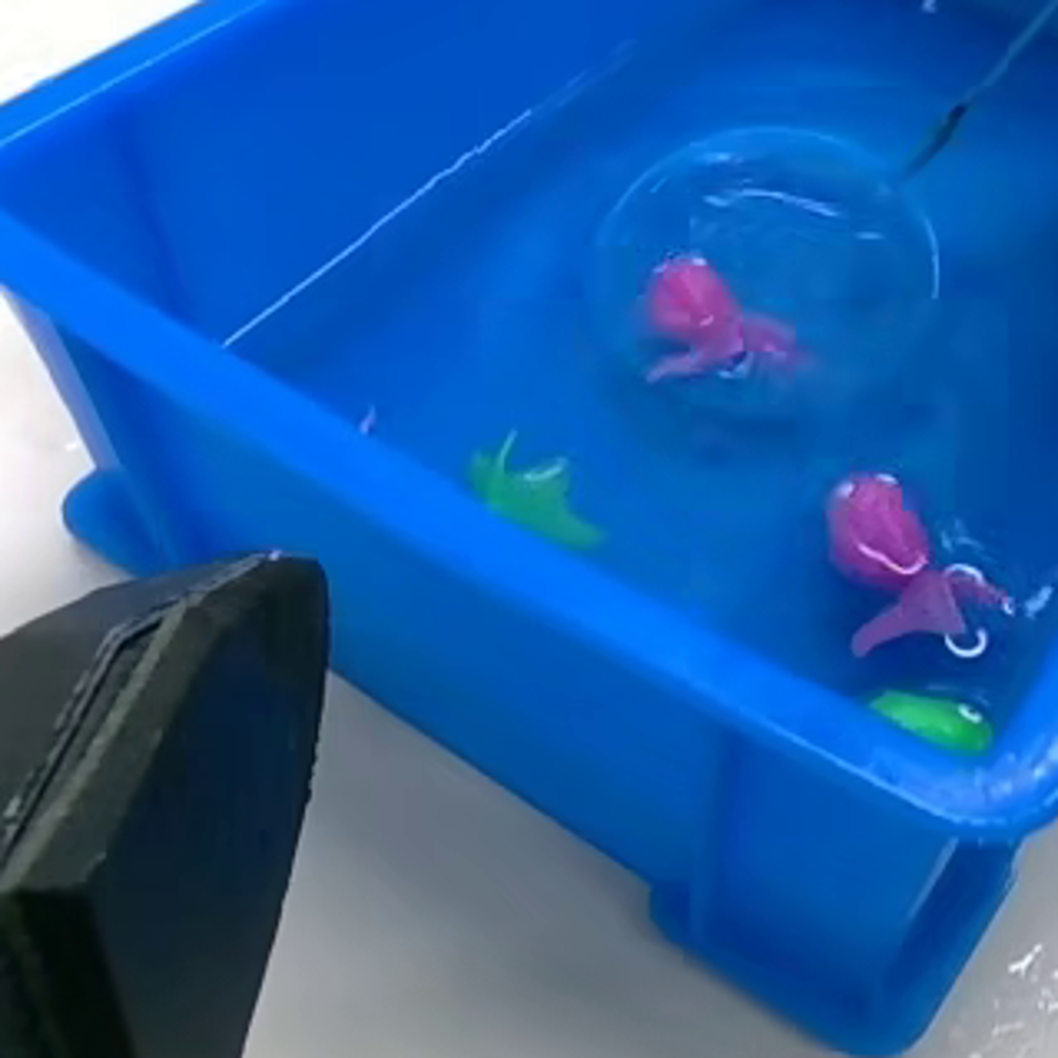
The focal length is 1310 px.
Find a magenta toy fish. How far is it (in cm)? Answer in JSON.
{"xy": [694, 306], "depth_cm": 27.0}
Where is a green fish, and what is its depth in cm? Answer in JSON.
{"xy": [532, 495], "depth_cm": 25.5}
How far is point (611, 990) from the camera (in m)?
0.210
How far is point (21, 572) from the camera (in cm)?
25.3
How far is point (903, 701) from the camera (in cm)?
22.3
